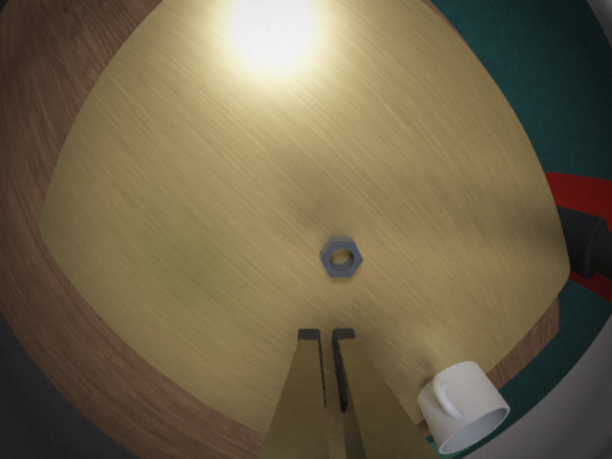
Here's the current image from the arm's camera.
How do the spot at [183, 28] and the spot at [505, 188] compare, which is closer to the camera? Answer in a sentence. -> The spot at [183, 28] is closer to the camera.
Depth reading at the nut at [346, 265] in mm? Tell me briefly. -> Approximately 169 millimetres.
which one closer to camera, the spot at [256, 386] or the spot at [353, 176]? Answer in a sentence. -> The spot at [353, 176] is closest.
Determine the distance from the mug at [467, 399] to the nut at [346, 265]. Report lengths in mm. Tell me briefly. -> Roughly 191 millimetres.
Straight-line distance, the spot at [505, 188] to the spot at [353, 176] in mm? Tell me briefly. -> 142 millimetres
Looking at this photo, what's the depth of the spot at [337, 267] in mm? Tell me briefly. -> 170 millimetres or so.
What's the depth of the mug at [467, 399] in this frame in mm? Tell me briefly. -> Approximately 159 millimetres.
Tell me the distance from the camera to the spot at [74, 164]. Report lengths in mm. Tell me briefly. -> About 153 millimetres.
